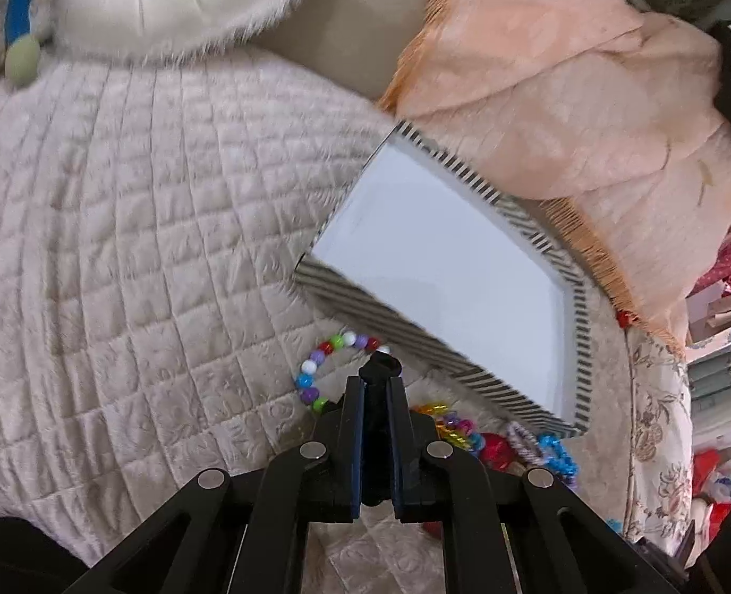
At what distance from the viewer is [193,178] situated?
223 millimetres

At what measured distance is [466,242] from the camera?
0.339 metres

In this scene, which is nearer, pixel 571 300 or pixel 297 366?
pixel 297 366

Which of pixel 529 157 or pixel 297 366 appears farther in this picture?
pixel 529 157

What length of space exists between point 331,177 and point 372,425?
0.243 meters

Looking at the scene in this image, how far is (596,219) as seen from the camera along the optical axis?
1.345 feet

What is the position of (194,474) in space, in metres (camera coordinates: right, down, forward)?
(-0.095, 0.096, 0.144)

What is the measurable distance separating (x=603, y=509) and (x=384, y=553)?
367 mm

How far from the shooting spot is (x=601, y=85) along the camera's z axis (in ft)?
0.973

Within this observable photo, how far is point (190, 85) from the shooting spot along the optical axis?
257 millimetres

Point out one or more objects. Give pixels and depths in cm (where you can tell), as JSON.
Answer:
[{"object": "striped tray", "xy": [529, 412], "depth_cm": 26.0}, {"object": "quilted bedspread", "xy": [110, 280], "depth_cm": 16.3}, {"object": "multicoloured bead bracelet", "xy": [322, 371]}]

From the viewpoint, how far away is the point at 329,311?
0.232 m

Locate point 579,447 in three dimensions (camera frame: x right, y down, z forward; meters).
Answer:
(0.267, 0.184, 0.312)

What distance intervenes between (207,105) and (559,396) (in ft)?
1.618

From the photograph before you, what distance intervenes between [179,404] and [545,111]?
1.632 feet

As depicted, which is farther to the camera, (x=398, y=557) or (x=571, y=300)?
(x=571, y=300)

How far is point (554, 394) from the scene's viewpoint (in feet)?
1.044

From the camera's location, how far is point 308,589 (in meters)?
0.138
